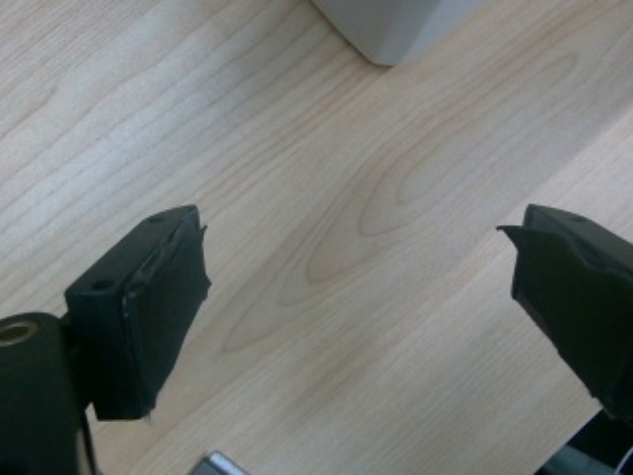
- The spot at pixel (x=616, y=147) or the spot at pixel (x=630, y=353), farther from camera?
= spot at pixel (x=616, y=147)
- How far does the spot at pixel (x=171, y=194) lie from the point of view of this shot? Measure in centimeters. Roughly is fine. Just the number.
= 18
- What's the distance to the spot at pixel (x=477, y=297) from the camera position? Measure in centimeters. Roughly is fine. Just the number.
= 19
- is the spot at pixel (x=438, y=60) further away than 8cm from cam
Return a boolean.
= True
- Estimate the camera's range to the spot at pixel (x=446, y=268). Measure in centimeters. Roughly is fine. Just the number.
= 19
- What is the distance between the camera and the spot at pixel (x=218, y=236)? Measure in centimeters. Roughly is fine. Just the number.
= 18
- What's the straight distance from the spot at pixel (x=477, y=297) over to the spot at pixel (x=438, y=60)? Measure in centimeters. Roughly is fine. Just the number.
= 11
